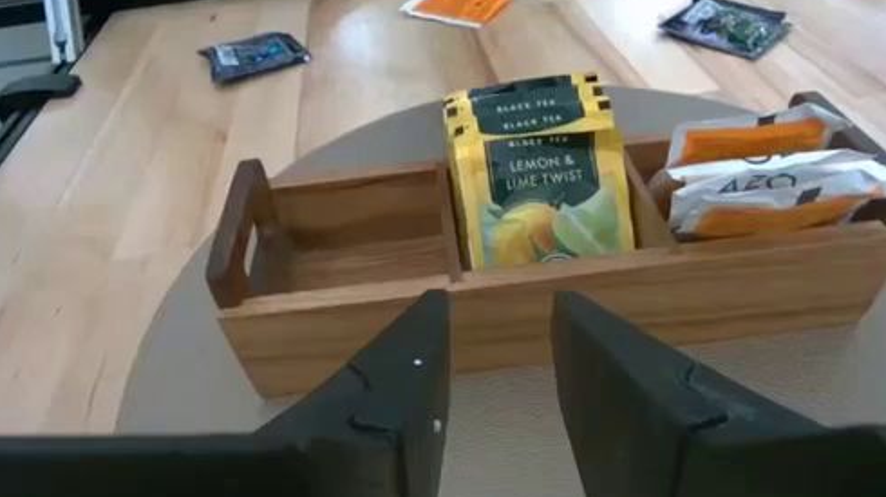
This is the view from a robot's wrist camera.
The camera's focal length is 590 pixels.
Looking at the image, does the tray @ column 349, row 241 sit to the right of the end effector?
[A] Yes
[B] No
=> B
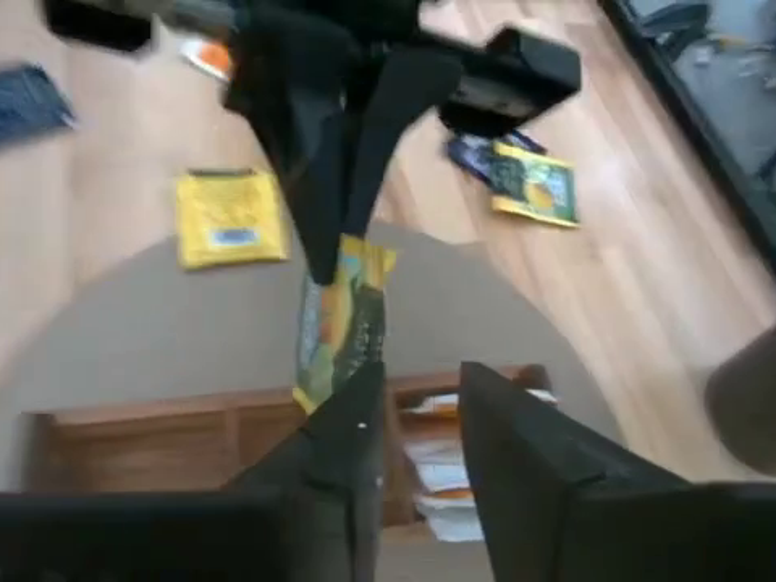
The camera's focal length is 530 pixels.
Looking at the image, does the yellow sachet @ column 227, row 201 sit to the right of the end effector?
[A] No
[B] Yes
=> A
